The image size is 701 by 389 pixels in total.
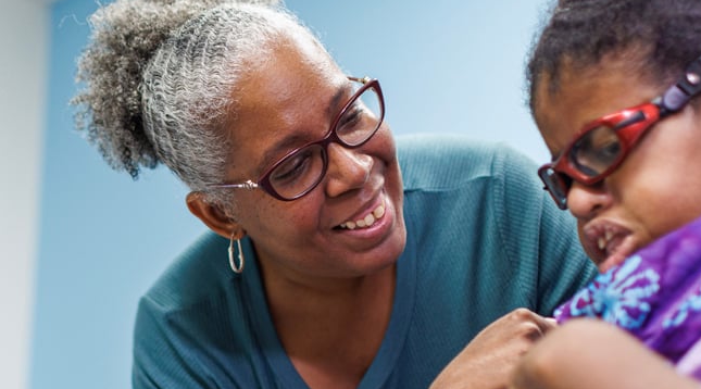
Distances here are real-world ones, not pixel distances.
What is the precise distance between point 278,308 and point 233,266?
86 mm

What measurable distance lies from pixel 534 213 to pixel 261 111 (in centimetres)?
39

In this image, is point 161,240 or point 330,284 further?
point 161,240

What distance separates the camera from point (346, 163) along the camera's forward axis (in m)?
1.39

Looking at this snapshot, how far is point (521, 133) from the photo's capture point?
9.28ft

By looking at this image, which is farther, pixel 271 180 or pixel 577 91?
pixel 271 180

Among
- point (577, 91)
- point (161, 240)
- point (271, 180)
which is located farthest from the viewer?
point (161, 240)

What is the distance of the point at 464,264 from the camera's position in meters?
1.54

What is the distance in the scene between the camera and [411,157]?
5.39ft

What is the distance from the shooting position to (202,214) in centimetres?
158

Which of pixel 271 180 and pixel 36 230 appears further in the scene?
pixel 36 230

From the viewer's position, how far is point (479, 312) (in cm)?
152

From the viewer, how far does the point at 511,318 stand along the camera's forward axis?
1085 mm

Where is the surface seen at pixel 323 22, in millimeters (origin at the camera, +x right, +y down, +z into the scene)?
(-77, -490, 3285)

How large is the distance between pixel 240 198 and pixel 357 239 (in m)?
0.17

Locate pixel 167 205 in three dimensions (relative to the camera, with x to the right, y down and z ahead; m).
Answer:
(-0.54, 0.03, 3.41)

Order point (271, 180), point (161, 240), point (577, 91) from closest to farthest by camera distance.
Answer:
point (577, 91) < point (271, 180) < point (161, 240)

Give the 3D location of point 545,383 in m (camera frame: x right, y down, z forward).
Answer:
(0.12, 0.12, 0.72)

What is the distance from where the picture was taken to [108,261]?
11.5 ft

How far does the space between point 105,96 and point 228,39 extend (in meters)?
0.26

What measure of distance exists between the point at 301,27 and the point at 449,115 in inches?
59.5

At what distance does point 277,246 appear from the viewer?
58.2 inches

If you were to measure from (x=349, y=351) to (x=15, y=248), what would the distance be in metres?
2.36
